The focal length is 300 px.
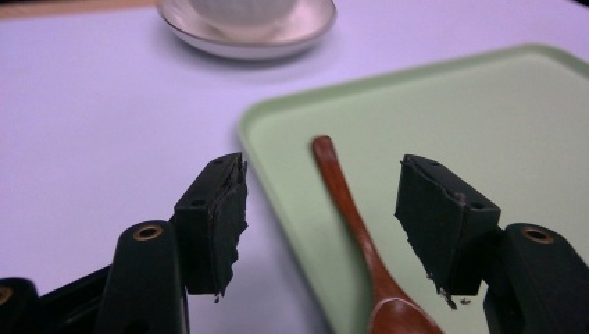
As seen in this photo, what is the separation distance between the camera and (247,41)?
28.8cm

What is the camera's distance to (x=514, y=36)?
1.258ft

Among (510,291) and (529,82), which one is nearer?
(510,291)

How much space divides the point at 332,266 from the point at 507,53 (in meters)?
0.327

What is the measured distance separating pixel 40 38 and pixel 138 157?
0.687 ft

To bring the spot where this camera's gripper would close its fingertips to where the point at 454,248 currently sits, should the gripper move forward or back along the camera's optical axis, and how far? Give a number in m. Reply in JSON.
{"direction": "back", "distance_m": 0.040}

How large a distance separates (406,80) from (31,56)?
0.352 meters

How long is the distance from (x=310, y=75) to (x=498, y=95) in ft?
0.599

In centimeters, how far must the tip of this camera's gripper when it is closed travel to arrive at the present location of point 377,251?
8.1

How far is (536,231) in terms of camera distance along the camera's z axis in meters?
0.066

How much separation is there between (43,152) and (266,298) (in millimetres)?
185

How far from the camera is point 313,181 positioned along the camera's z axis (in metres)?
0.204

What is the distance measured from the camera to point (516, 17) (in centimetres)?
42.4

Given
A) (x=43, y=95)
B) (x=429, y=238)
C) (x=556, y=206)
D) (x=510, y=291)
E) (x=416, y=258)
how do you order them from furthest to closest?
(x=43, y=95)
(x=556, y=206)
(x=416, y=258)
(x=429, y=238)
(x=510, y=291)

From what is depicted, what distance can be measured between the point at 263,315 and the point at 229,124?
5.66 inches

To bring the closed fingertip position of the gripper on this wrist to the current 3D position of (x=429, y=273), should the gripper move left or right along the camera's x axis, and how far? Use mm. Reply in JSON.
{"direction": "right", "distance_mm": 28}

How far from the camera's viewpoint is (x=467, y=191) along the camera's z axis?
0.077 m

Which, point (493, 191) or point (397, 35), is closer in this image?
point (493, 191)

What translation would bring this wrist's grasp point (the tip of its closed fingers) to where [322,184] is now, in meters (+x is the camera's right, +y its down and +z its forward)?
(0.009, 0.004, 0.090)

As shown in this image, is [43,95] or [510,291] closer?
[510,291]

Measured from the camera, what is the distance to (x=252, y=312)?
15.2cm

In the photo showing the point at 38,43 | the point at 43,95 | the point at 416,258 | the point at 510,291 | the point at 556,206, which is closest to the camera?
the point at 510,291

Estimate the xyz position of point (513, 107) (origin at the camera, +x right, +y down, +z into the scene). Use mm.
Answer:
(204, -55, 279)

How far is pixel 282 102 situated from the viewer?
0.798 ft

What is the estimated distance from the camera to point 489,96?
28.7 centimetres

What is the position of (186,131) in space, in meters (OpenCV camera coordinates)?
(-0.082, -0.027, 0.231)

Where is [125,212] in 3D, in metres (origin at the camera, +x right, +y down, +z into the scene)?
(-0.103, 0.027, 0.183)
